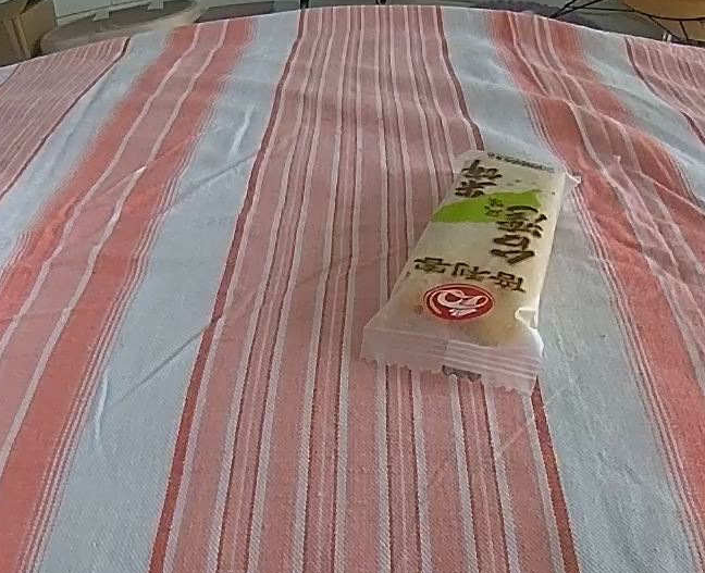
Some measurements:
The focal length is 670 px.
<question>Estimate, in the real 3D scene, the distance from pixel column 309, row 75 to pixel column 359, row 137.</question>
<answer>About 76 mm</answer>
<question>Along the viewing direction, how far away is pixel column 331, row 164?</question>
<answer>About 239 mm</answer>
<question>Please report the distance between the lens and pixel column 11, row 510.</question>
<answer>About 129 mm</answer>
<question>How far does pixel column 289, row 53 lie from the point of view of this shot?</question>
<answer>About 343 mm</answer>
